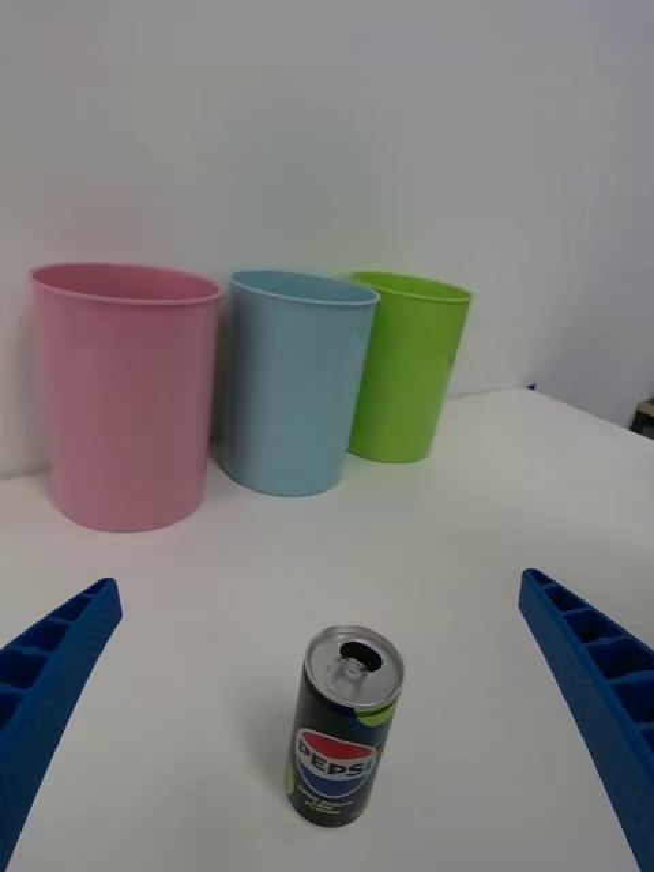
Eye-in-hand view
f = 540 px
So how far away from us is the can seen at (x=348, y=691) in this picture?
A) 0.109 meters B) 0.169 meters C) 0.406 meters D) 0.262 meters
D

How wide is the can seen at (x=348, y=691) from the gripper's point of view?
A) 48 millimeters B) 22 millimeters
A

